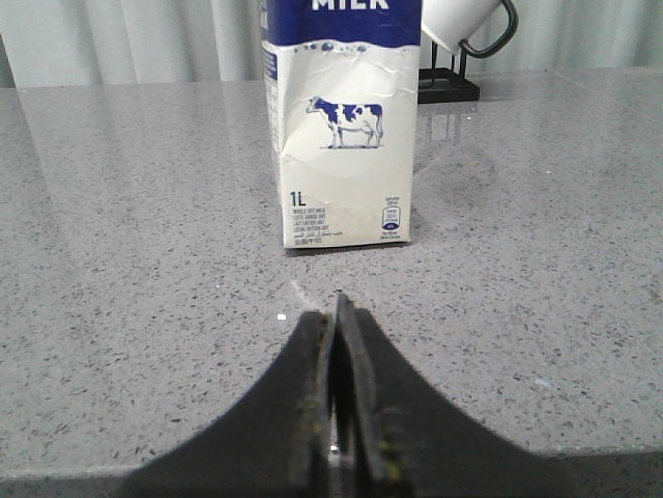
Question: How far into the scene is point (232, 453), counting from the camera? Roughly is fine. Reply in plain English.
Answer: Seen from the camera, point (232, 453) lies at a depth of 6 cm.

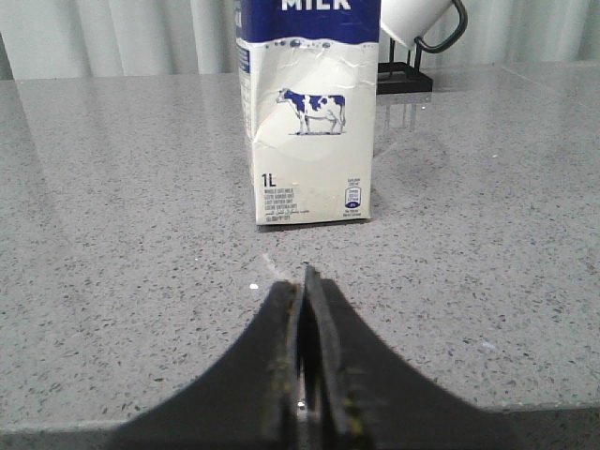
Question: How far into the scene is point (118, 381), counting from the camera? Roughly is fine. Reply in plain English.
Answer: Seen from the camera, point (118, 381) lies at a depth of 19 cm.

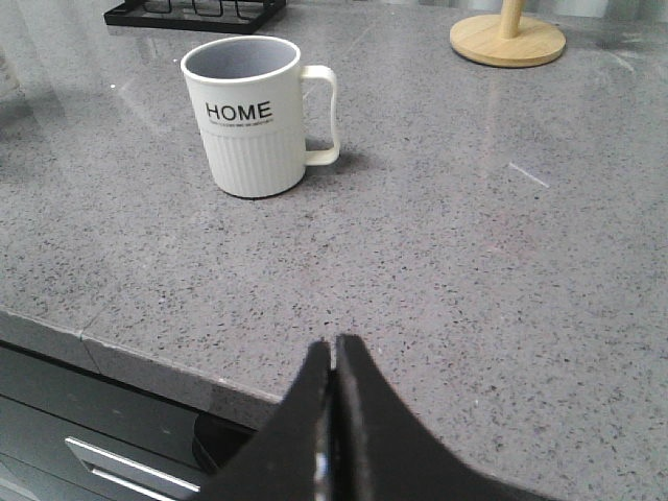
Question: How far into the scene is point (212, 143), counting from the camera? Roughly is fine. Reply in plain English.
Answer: Seen from the camera, point (212, 143) lies at a depth of 37 cm.

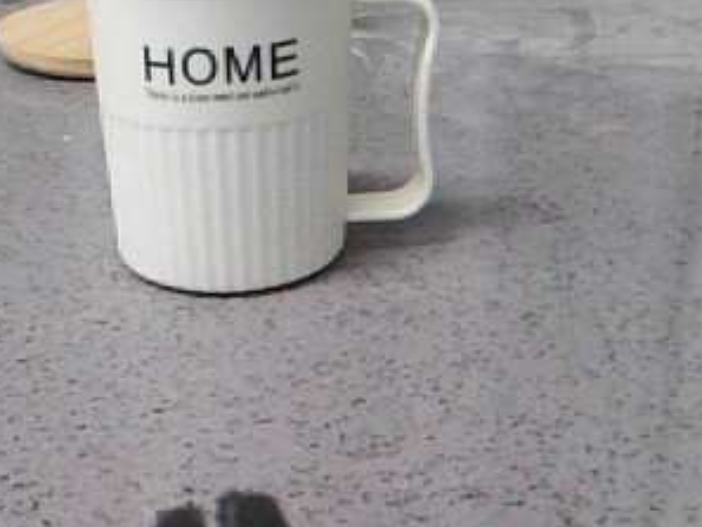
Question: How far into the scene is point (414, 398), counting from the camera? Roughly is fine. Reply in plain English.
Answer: Seen from the camera, point (414, 398) lies at a depth of 30 cm.

